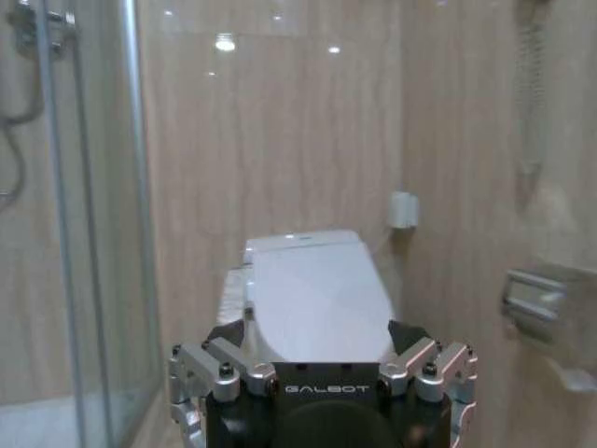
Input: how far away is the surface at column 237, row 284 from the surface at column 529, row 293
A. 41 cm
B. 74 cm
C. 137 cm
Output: B
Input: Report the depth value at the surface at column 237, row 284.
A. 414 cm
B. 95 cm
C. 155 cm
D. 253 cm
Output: B
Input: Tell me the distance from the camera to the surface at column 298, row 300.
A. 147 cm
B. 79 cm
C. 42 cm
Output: B
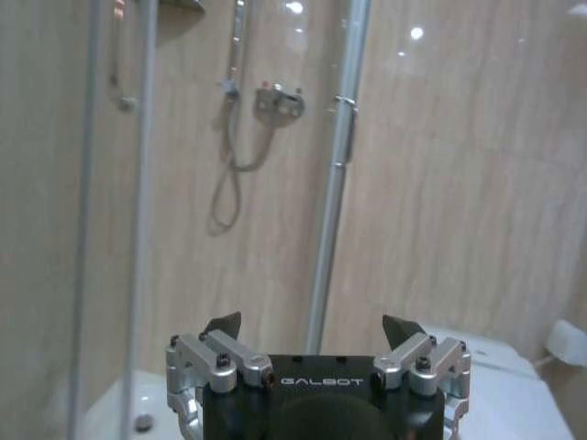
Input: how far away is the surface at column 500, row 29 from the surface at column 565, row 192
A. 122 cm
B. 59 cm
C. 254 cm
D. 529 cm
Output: B
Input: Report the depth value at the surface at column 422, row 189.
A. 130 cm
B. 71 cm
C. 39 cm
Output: A
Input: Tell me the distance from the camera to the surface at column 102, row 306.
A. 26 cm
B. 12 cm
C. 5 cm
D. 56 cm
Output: D
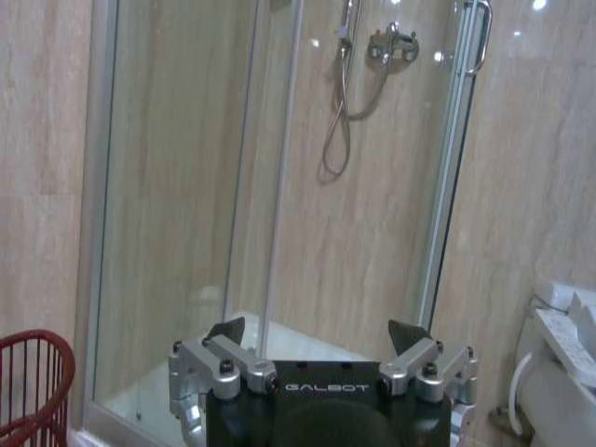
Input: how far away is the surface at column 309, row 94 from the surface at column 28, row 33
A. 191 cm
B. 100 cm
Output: B
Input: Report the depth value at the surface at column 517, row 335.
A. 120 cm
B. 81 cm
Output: A
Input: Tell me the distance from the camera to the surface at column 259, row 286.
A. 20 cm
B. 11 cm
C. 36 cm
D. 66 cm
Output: D
